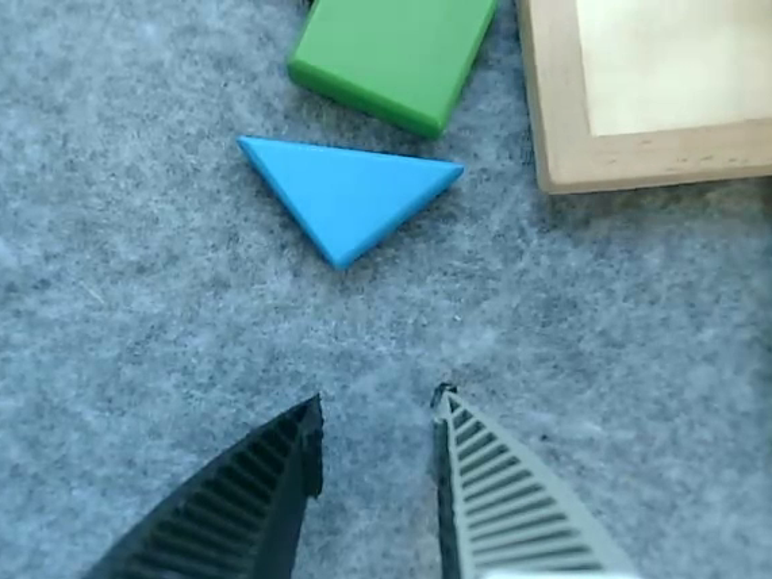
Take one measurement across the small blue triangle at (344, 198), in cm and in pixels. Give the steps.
Physical span ≈ 2.4 cm
Opposite edges: (336, 266), (351, 148)
Span in pixels = √((351 - 336)² + (266 - 148)²) = 119 px
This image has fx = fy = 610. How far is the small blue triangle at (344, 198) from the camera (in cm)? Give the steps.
Depth = focal length × physical span / span in pixels = 610 × 2.4 / 119 = 12.3 cm
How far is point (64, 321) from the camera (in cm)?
12.8
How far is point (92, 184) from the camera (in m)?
0.129
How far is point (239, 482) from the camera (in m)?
0.099
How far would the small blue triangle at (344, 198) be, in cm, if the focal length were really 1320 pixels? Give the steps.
Depth = focal length × physical span / span in pixels = 1320 × 2.4 / 119 = 26.6 cm
